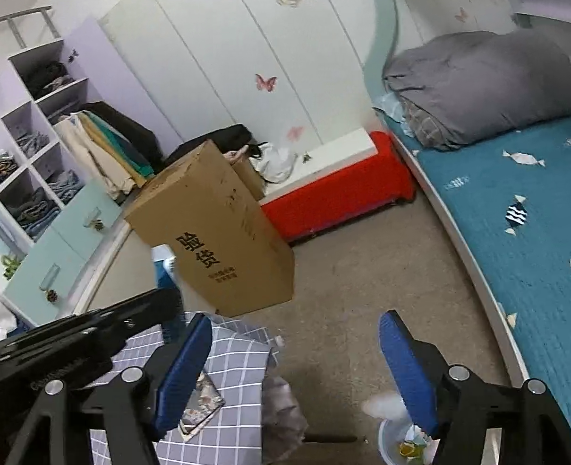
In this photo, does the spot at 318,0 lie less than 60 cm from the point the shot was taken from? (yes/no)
no
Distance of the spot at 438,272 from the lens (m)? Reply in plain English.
Along the camera's viewing axis, the spot at 438,272 is 1.130 m out.
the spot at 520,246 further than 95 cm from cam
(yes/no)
no
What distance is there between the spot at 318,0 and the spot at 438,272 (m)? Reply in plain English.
The direct distance between the spot at 318,0 and the spot at 438,272 works out to 1.472 m.
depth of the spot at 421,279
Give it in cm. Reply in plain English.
The distance between the lens and the spot at 421,279 is 115.3 cm.
